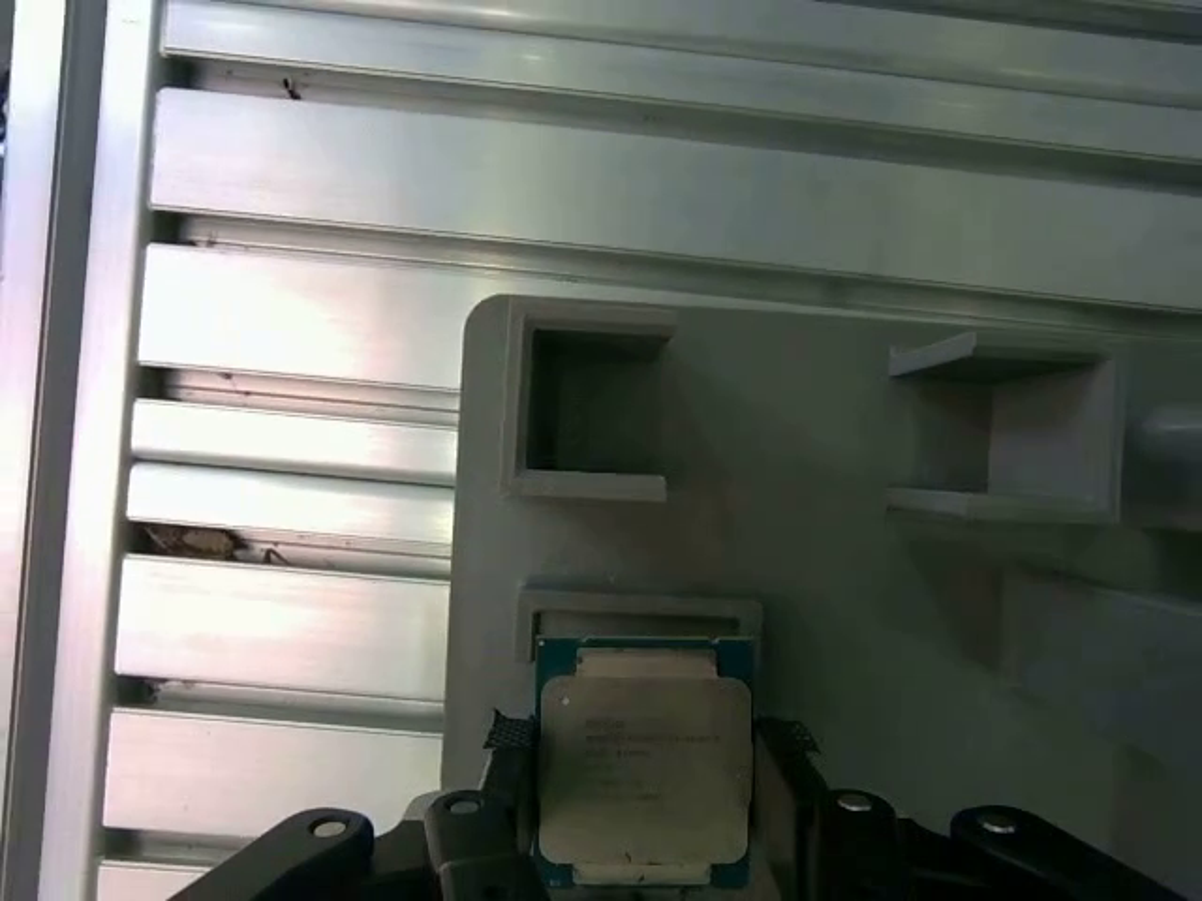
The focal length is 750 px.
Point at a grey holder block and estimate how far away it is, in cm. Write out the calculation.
Location: (1017, 417)
Opposite edges: (915, 425), (1122, 430)
Span in the image = √((1122 − 915)² + (430 − 425)²) = 207 px
Actual span ≈ 4.6 cm
Depth = focal length × actual span ÷ span in the image = 750 × 4.6 ÷ 207 = 16.7 cm
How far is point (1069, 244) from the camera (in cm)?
19.5
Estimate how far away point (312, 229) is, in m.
0.19
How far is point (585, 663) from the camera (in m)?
0.15
